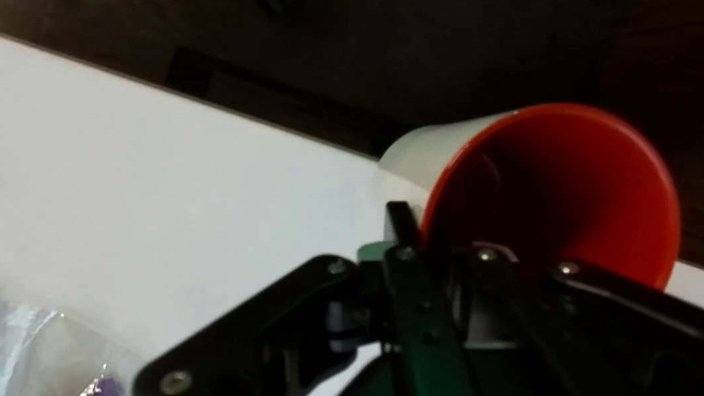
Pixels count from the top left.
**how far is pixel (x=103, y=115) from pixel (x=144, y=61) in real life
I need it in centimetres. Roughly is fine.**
About 88cm apart.

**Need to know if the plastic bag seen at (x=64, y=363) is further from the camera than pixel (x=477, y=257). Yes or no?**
Yes.

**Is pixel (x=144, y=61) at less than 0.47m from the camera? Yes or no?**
No.

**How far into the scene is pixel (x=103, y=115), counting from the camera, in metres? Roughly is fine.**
I'd estimate 0.29m.

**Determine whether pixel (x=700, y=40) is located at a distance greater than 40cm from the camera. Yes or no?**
Yes.

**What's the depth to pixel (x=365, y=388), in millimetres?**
It's roughly 87mm from the lens.

